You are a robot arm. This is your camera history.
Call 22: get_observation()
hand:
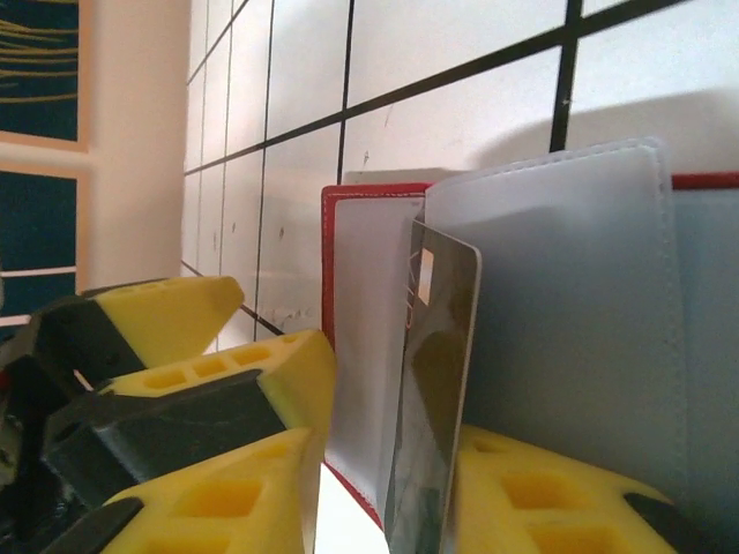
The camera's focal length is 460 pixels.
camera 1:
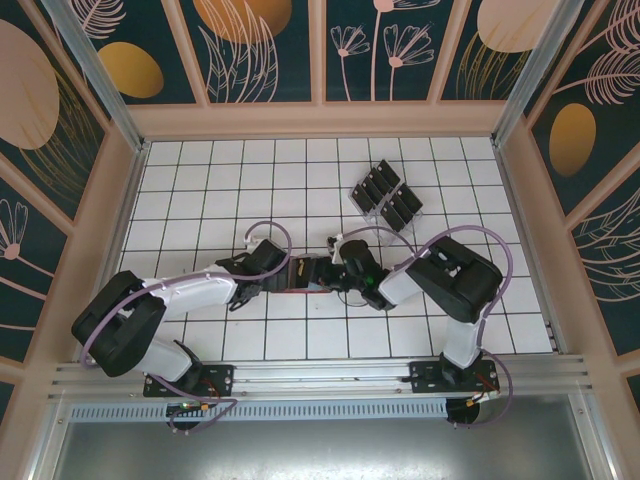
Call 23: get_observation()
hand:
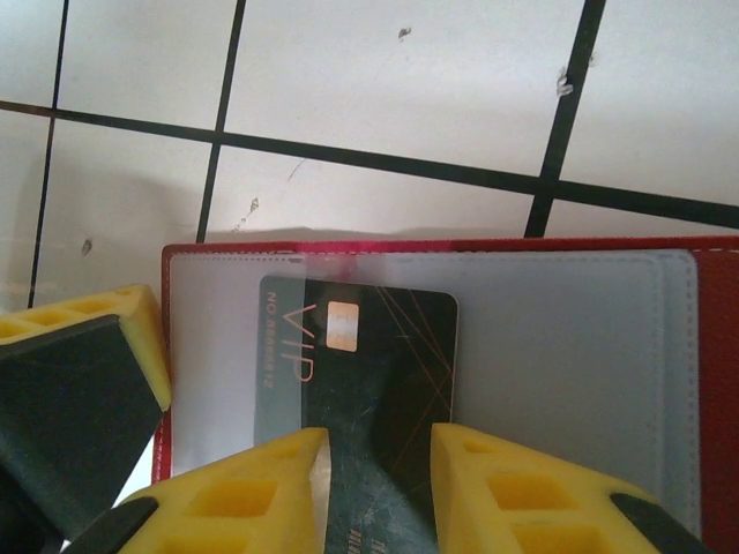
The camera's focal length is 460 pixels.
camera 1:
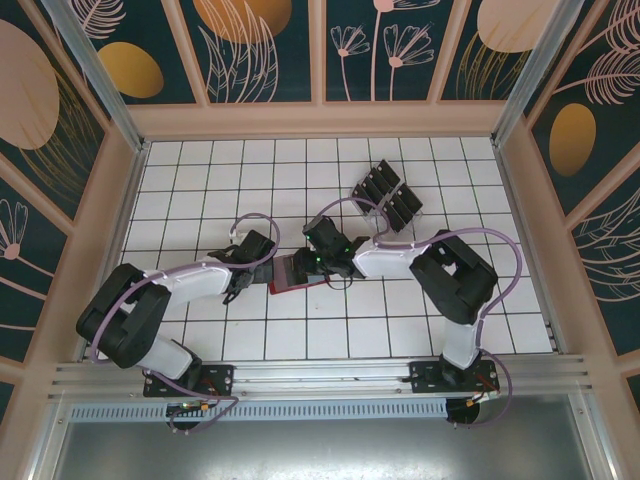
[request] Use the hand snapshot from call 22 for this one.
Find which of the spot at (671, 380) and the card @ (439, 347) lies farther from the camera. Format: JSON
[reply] {"result": "card @ (439, 347)"}
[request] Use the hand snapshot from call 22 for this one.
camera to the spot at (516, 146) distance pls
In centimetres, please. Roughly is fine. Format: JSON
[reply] {"result_cm": 10}
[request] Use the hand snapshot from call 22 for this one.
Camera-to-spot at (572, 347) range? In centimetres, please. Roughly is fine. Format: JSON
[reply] {"result_cm": 8}
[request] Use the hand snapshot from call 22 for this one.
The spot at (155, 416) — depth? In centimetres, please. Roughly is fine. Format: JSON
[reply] {"result_cm": 10}
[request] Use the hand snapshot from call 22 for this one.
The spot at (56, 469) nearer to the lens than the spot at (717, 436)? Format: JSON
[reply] {"result": false}
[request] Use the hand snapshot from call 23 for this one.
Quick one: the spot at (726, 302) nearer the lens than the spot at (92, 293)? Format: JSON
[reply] {"result": true}
